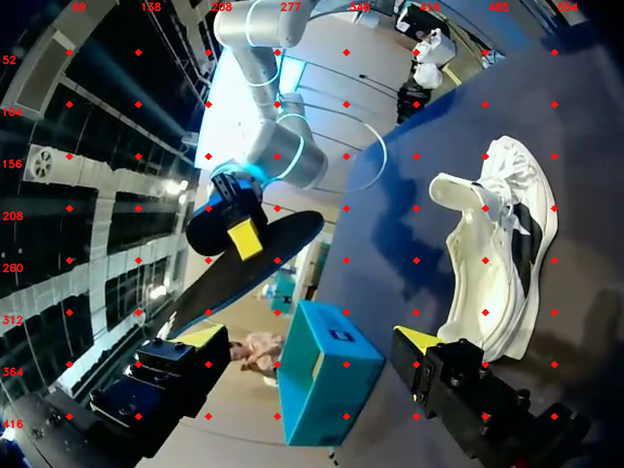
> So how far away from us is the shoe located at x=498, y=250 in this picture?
I'd estimate 6.0 in.
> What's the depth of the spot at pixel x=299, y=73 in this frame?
I'd estimate 54.4 in.
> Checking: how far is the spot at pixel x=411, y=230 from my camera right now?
I'd estimate 19.0 in.
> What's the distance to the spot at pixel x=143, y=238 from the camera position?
181.3 in or so.
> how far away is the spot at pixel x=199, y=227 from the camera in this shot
It's about 11.1 in away.
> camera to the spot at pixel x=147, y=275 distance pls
197.8 in, roughly.
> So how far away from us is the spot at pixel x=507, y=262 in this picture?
Estimated at 5.9 in.
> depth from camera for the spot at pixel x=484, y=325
Maybe 6.4 in.
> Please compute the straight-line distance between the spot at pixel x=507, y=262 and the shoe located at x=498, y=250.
~0.6 in
